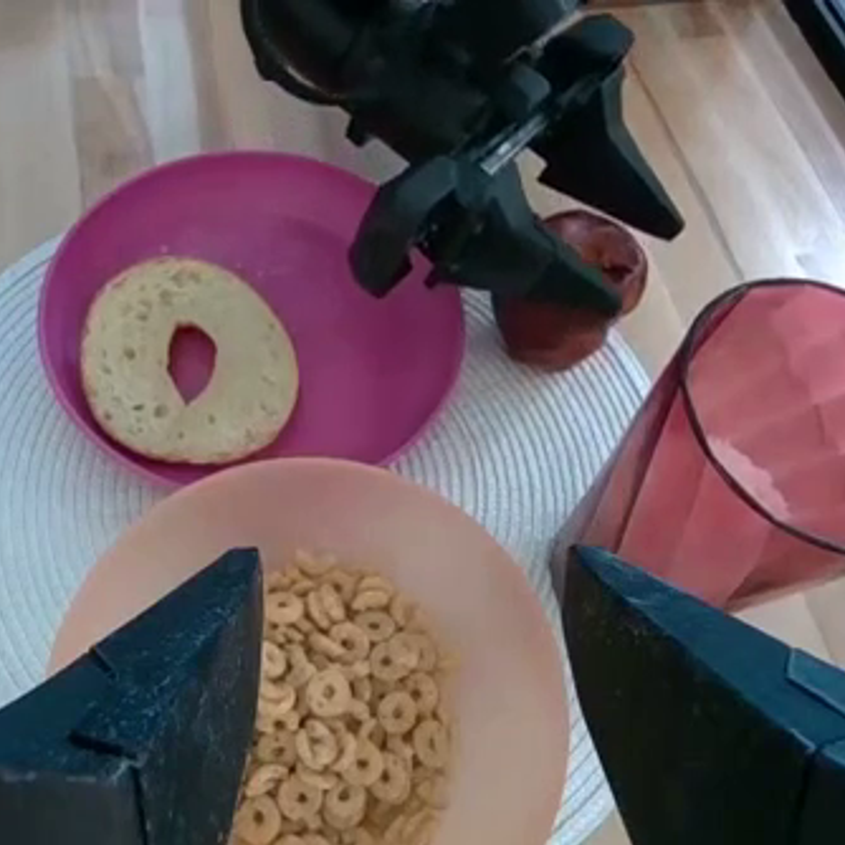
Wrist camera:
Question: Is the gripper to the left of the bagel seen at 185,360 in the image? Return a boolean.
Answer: False

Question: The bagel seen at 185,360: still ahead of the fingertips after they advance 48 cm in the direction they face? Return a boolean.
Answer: False

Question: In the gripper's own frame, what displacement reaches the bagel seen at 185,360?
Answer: 8.9 cm left / 3.7 cm down / 27.7 cm forward

